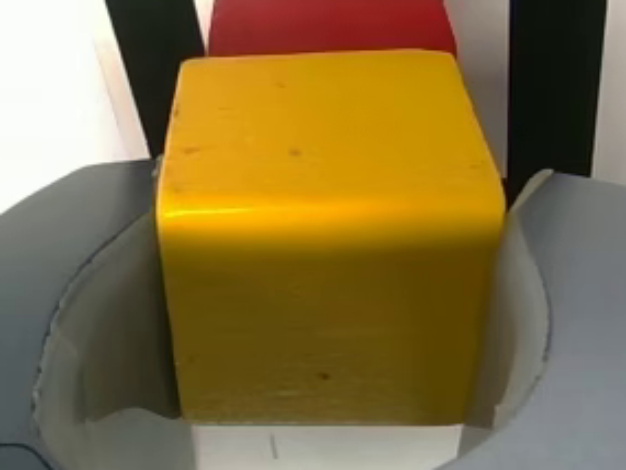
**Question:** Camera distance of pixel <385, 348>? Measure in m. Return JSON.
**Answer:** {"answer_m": 0.107}

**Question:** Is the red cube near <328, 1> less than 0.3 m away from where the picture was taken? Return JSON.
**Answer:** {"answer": true}

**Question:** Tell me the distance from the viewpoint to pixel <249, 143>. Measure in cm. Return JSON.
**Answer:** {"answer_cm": 10.6}

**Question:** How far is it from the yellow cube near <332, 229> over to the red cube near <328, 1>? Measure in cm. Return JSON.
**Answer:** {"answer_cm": 7.0}

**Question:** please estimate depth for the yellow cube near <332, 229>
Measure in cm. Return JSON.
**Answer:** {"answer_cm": 9.7}

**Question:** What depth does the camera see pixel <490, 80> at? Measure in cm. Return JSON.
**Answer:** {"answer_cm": 18.7}

